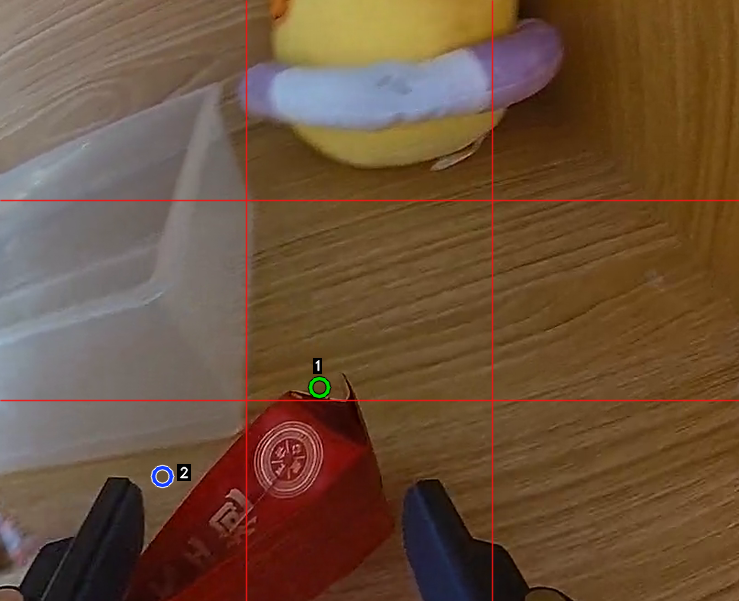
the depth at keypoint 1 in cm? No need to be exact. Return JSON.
{"estimate_cm": 20}
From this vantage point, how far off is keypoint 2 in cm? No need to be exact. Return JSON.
{"estimate_cm": 19}
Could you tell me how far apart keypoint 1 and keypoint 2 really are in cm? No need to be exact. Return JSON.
{"estimate_cm": 7}
